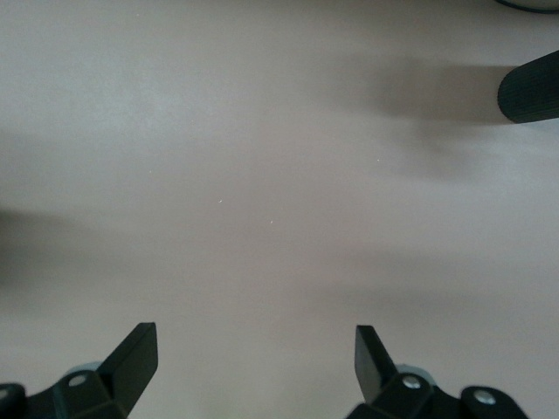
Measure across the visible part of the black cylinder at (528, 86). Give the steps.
Physical size ≈ 8.9 cm
Endpoints: (528, 63), (528, 121)
Size in pixels = 121 − 63 = 58 px
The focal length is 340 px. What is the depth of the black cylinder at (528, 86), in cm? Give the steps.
Distance = focal length × physical size ÷ size in pixels = 340 × 8.9 ÷ 58 = 52.2 cm
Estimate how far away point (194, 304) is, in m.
0.621
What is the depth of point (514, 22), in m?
0.559
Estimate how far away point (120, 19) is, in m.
0.548
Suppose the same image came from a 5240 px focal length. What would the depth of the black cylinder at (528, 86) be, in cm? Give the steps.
Distance = focal length × physical size ÷ size in pixels = 5240 × 8.9 ÷ 58 = 804.1 cm
